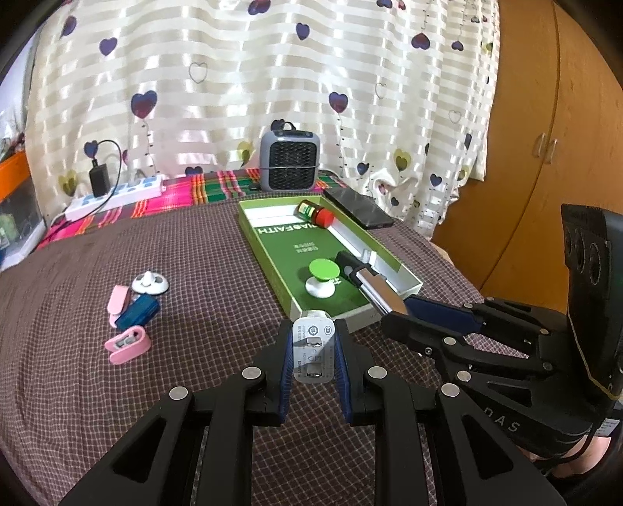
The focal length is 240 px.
- est. distance the point at (174, 123) to the white charger at (313, 343): 55.0 cm
- nearer to lens (the white charger at (313, 343) / the point at (486, 167)): the white charger at (313, 343)
- camera range to the point at (249, 206): 34.7 cm
- the point at (337, 149) camera distance: 61.7 cm
